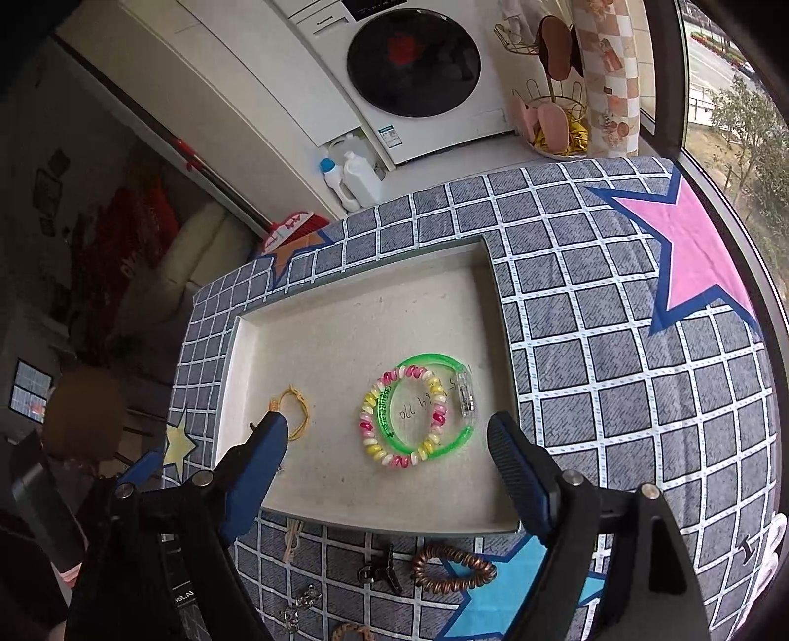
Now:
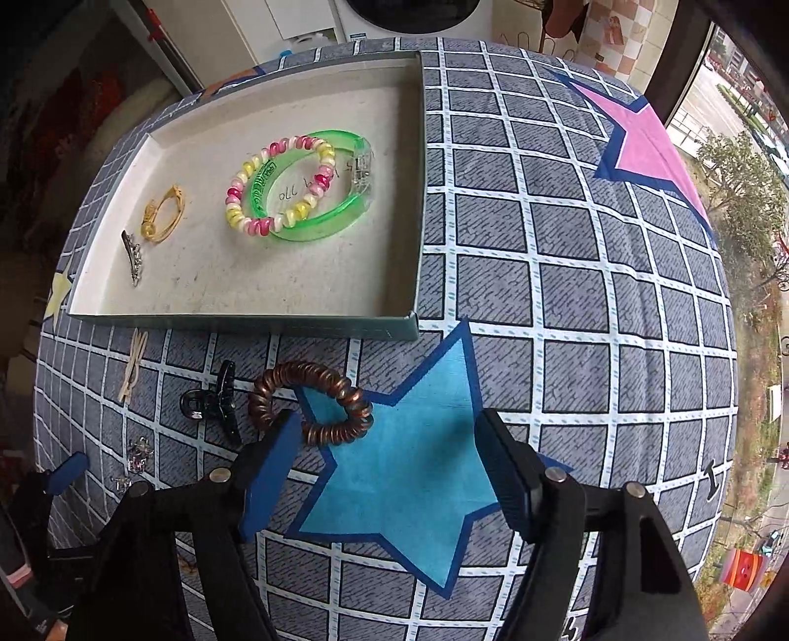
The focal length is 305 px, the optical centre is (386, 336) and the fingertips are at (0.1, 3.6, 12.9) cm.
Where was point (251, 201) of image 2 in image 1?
[381, 427]
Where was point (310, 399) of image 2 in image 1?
[452, 563]
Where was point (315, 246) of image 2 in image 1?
[440, 462]
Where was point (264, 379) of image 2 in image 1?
[419, 556]
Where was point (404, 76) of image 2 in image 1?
[473, 258]
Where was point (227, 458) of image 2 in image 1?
[390, 599]
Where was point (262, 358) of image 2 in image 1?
[412, 539]
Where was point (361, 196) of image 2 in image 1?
[472, 428]
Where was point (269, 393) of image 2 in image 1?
[423, 564]
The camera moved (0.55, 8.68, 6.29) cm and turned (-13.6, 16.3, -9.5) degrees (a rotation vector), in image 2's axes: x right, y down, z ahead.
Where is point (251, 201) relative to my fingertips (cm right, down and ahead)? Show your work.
Match in image 1: (381, 427)
Lens distortion: too large to triangulate
Estimated depth ≈ 14.9 cm
Right of the camera ≈ -7.7 cm
Down from the camera ≈ -7.7 cm
Offset = (right, down, depth) - fingertips = (-7.7, -7.7, 14.9) - (0.1, 3.6, 12.9) = (-7.8, -11.3, 2.0) cm
Between the fingers? no
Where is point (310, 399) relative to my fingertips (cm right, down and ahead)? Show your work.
Match in image 1: (452, 563)
Lens distortion: too large to triangulate
Estimated depth ≈ 14.0 cm
Right of the camera ≈ -3.6 cm
Down from the camera ≈ 3.0 cm
Offset = (right, down, depth) - fingertips = (-3.6, 3.0, 14.0) - (0.1, 3.6, 12.9) = (-3.7, -0.6, 1.1) cm
Between the fingers? maybe
